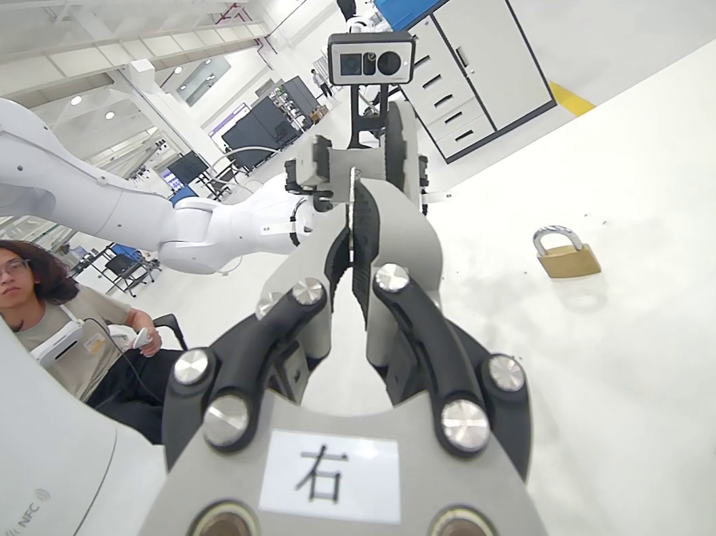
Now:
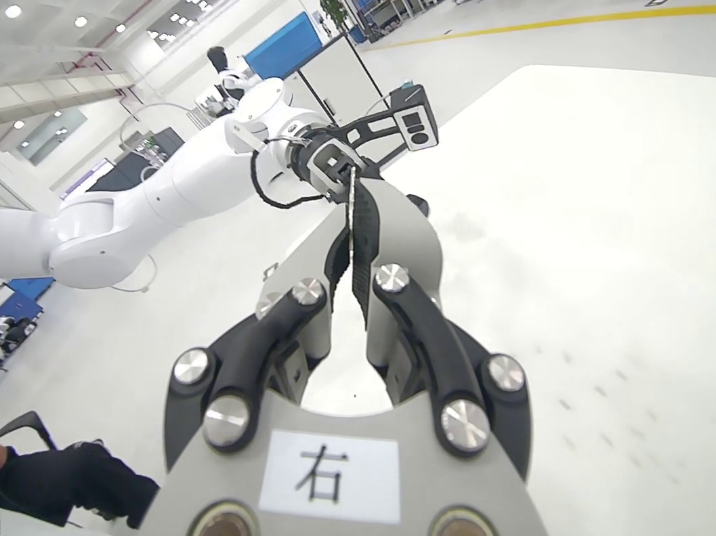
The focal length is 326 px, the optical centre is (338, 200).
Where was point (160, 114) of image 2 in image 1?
[290, 63]
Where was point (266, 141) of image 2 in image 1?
moved
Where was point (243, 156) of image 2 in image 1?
moved
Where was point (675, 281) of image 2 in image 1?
out of view
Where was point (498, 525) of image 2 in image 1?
on the gripper
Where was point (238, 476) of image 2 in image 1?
on the gripper
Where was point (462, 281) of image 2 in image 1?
[663, 317]
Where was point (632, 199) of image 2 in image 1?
out of view
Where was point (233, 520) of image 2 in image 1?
on the gripper
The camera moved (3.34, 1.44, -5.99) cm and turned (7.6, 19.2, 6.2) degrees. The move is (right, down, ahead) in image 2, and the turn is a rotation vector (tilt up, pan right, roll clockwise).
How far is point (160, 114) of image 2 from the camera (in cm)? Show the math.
In image 1: (290, 63)
Lens distortion: small
With the camera's turn undone = (290, 63) rotated by (-7.6, -19.2, -6.2) degrees = (159, 111)
Parallax in y = 111 − 114 = -3 px, too small to triangulate
Depth ≈ 618.6 cm
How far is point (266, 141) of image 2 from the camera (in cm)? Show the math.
In image 1: it moved, so can't triangulate
Depth ≈ 37.2 cm
